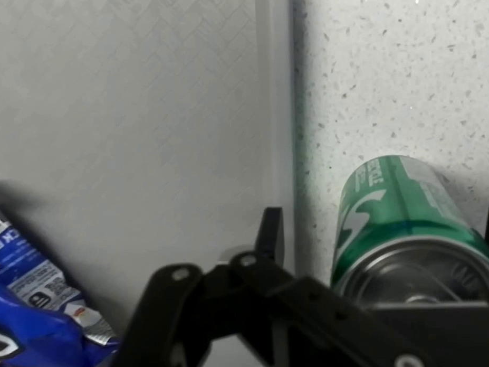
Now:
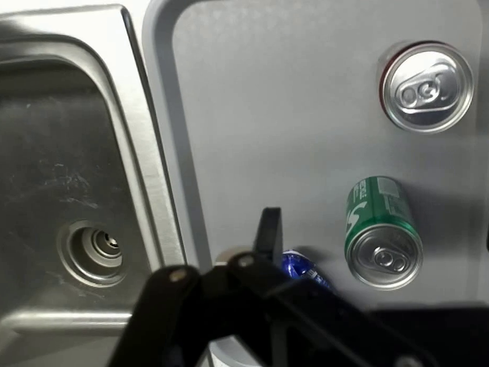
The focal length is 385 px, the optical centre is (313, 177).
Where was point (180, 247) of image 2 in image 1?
out of view
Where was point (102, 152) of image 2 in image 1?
out of view
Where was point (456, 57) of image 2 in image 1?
out of view
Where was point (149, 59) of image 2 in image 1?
out of view
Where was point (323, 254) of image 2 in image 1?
[34, 196]
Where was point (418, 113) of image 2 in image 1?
out of view
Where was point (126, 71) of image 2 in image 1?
out of view
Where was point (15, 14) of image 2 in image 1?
out of view
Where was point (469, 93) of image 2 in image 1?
out of view
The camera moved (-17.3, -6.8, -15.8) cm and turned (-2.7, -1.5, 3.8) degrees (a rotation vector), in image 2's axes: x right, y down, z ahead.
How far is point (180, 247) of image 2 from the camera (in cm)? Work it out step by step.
Same point in image 1: out of view, so can't triangulate
Estimated depth ~ 41.2 cm
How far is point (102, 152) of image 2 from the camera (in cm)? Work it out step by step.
Same point in image 1: out of view, so can't triangulate
Estimated depth ~ 53.1 cm
